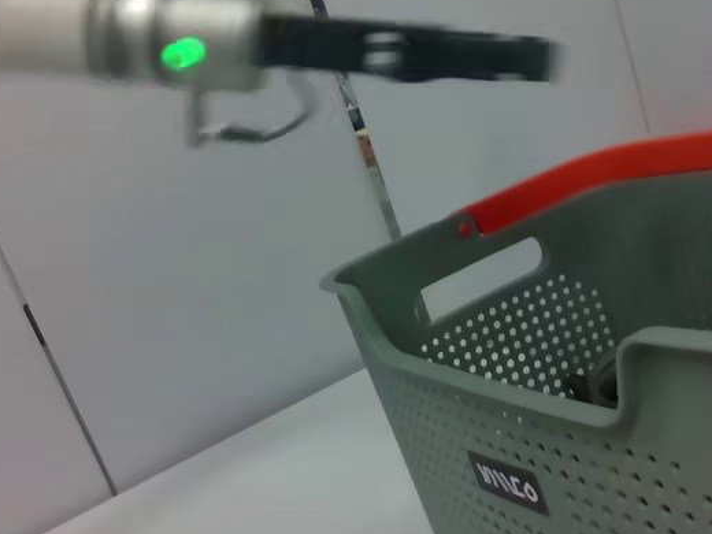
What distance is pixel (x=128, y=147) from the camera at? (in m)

The image puts pixel (x=128, y=147) at a depth of 0.860 meters.

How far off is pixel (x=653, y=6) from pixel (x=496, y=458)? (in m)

The Euclidean distance from pixel (x=496, y=458) to pixel (x=653, y=6) measures 0.339 meters.

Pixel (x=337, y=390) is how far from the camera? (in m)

Along the camera's viewing axis, pixel (x=337, y=390) is 0.907 meters out.

